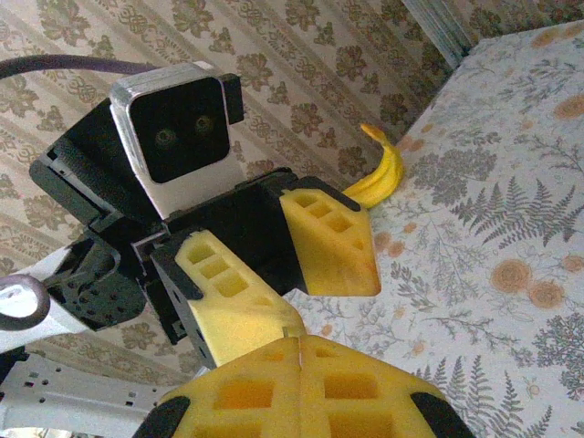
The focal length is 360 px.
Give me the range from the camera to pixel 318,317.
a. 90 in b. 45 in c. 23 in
c.
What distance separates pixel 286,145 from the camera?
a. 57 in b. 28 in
b.
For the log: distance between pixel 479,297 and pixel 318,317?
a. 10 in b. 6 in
a.
